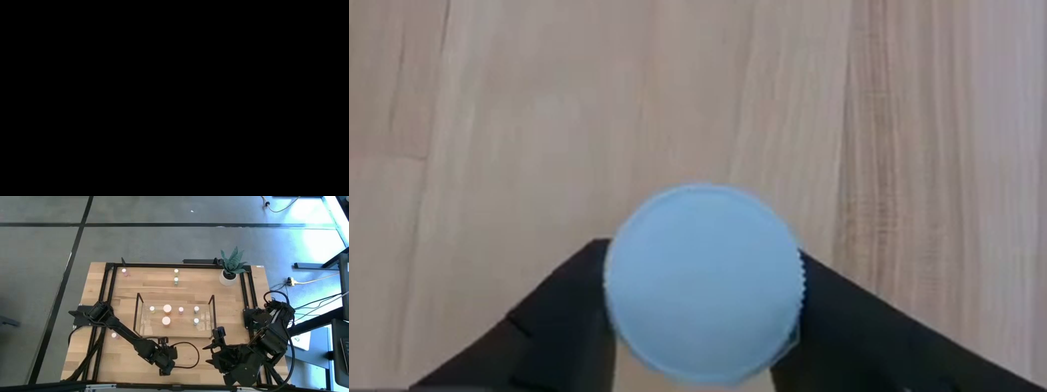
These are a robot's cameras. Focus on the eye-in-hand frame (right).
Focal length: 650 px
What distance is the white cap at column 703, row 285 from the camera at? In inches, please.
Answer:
approximately 3.5 in
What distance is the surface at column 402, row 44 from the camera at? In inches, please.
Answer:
approximately 5.7 in
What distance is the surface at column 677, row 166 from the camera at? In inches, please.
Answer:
approximately 5.9 in
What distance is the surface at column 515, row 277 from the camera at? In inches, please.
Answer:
approximately 5.6 in
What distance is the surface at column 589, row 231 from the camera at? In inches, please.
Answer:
approximately 5.7 in
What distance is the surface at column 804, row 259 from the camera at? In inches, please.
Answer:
approximately 3.8 in
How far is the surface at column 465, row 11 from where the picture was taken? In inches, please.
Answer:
approximately 5.8 in
